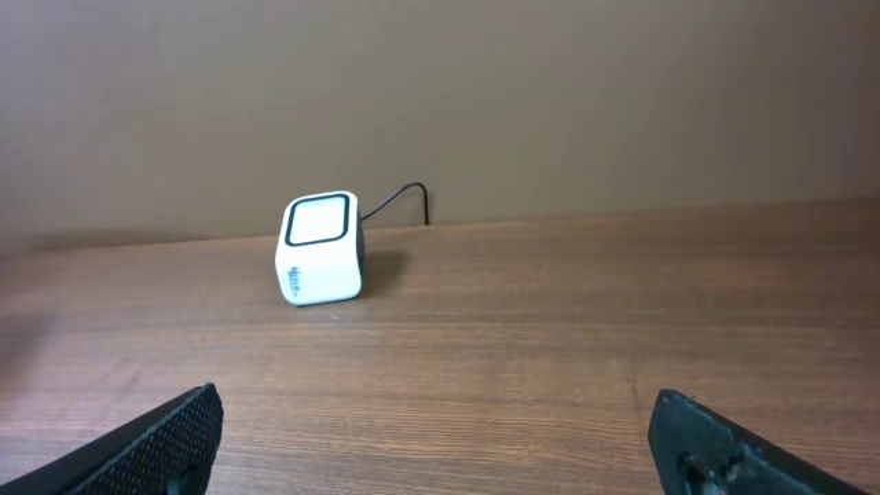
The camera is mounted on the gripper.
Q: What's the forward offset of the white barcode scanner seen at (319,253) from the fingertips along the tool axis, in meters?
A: 0.356
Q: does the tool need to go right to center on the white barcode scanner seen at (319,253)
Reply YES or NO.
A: NO.
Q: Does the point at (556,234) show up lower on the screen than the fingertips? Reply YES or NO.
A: NO.
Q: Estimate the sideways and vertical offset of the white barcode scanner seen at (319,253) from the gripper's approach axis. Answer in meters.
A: left 0.126 and down 0.133
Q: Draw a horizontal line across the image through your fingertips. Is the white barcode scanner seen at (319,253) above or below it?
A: Above.
